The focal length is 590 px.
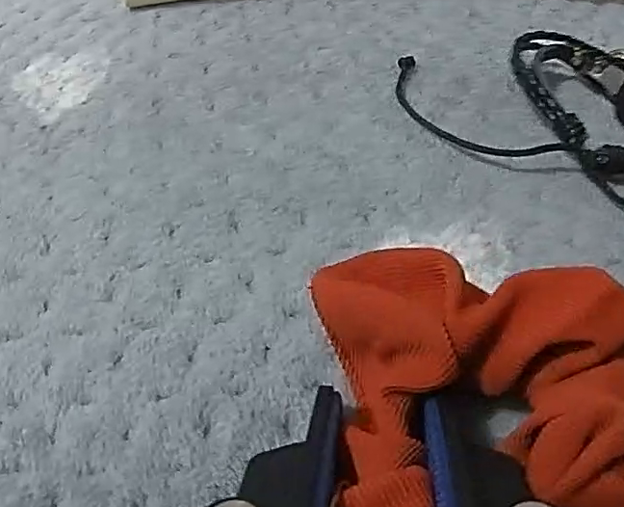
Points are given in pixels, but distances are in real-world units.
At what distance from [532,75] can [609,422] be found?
5.61 inches

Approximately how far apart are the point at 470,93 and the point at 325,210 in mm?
77

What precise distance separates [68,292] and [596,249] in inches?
5.71

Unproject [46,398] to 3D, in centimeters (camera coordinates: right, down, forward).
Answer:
(-6.2, 3.3, 12.6)

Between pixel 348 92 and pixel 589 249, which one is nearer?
pixel 589 249

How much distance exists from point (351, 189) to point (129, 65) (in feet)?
0.330

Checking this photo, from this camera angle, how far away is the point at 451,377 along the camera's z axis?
0.114m

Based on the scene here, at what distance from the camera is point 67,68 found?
205 mm

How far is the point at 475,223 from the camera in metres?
0.163

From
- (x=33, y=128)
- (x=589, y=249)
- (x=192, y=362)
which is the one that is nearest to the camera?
(x=192, y=362)

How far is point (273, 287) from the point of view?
14.8 centimetres

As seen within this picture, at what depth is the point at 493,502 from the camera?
0.264 feet

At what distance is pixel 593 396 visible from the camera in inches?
4.21

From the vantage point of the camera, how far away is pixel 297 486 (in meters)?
0.088

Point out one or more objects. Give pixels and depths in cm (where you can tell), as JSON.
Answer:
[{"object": "orange scrunchie", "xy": [573, 358], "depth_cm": 11.6}, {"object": "bracelet", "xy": [562, 96]}]

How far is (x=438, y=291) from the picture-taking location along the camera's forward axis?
4.94 inches

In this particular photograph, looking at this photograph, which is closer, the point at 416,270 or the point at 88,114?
the point at 416,270

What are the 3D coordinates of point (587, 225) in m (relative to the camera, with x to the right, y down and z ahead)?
(0.081, -0.009, 0.163)
